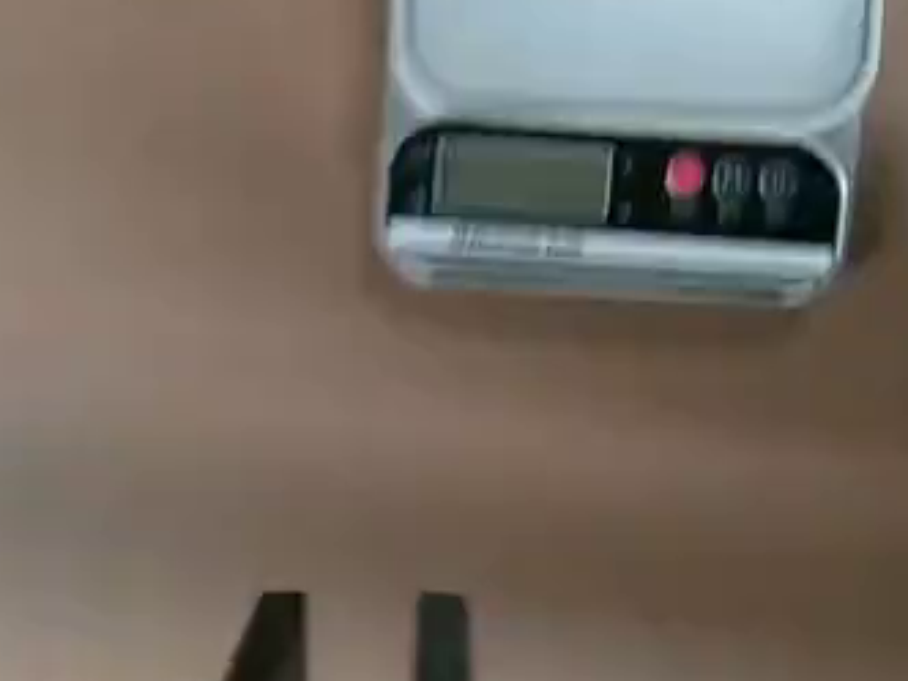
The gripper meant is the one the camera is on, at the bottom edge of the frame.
The gap from the gripper tips to the black control strip is around 20.8 cm.
